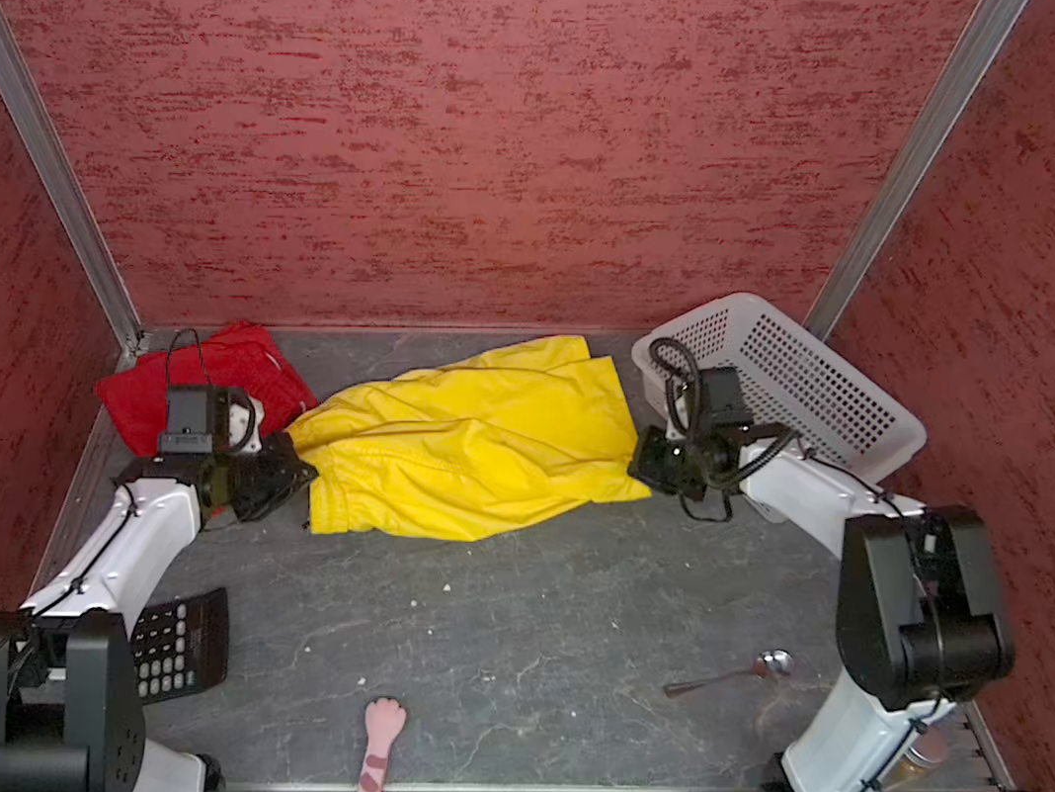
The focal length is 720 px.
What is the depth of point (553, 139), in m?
0.99
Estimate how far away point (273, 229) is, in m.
1.11
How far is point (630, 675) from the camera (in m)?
0.87
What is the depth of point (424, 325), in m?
1.27
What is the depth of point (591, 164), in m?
1.02
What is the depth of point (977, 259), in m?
0.91
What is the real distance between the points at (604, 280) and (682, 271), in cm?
12.6
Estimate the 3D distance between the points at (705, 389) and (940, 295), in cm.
45.5
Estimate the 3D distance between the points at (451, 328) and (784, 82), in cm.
61.9
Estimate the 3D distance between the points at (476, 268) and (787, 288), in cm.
53.1
